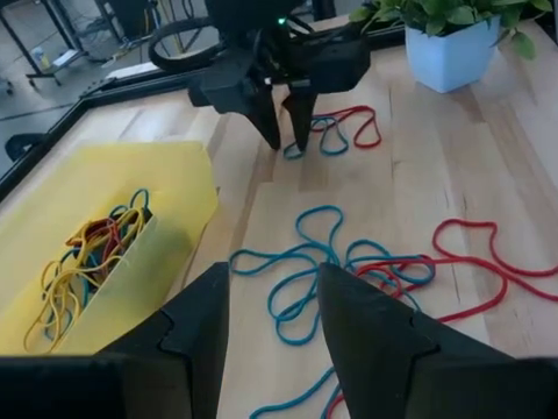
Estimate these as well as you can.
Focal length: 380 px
How far must I translate sideways so my jaws align with the white pot at pixel 450,58?
0.205 m to the right, approximately.
Would a 0.18 m advance of the TCP along its approach vector fall short of the white pot at pixel 450,58? Reply YES or NO.
YES
Robot, how far up or down in your own frame do you need to shift to line up with the white pot at pixel 450,58?
Nudge it 0.073 m up.
